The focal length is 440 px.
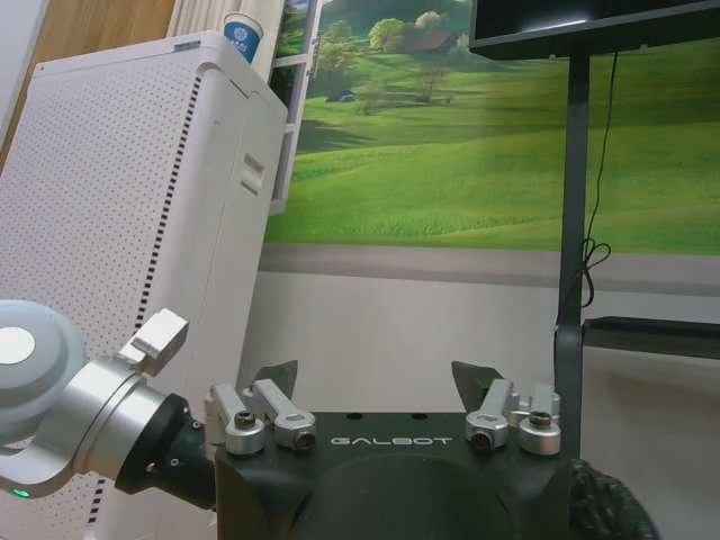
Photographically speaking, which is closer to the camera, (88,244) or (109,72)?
(88,244)

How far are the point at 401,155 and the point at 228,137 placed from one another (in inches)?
19.13

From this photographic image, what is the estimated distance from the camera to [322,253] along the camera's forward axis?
3.961 ft

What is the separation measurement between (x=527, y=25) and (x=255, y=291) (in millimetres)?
919

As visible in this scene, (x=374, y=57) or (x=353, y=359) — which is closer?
(x=353, y=359)

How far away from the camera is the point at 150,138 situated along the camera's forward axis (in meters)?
0.84

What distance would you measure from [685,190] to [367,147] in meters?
0.76

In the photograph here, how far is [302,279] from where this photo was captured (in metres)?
1.21

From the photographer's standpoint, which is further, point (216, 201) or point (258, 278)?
point (258, 278)

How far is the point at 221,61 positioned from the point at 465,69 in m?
0.66

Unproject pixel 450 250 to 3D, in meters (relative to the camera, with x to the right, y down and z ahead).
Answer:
(0.237, -0.055, 1.079)

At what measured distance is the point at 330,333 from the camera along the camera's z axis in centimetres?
114.4

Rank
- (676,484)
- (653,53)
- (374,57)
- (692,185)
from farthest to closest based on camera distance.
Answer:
(374,57), (653,53), (692,185), (676,484)

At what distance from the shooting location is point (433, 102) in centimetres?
119.1

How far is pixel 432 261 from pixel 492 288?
158 mm

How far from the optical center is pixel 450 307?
1047 millimetres

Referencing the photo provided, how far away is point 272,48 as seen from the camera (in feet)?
4.47

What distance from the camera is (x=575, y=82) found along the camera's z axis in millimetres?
932

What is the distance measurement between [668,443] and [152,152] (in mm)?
1128

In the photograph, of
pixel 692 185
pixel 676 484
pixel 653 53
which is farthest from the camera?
pixel 653 53

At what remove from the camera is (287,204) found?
4.224 ft

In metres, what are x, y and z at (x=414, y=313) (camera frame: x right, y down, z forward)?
(0.149, 0.099, 1.076)

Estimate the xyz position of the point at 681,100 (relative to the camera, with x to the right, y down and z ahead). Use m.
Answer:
(0.728, -0.382, 0.968)
